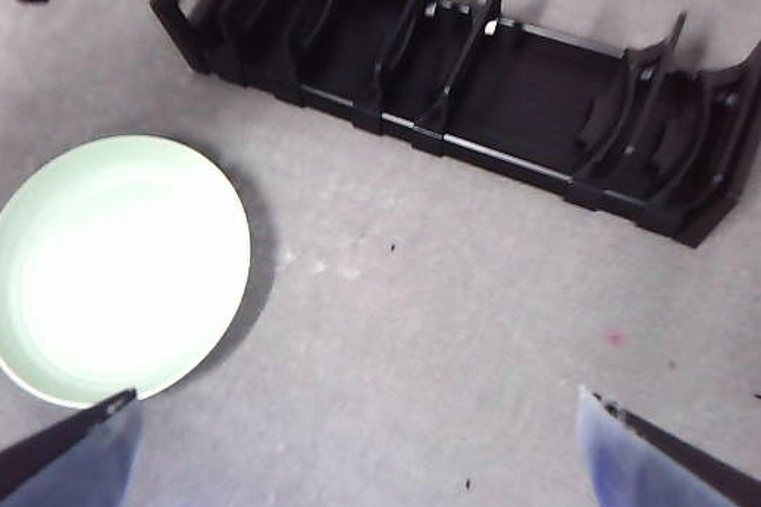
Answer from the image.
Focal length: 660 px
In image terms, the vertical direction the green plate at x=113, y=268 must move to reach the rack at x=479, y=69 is up.
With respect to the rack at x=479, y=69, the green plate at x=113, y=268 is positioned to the left in the frame.
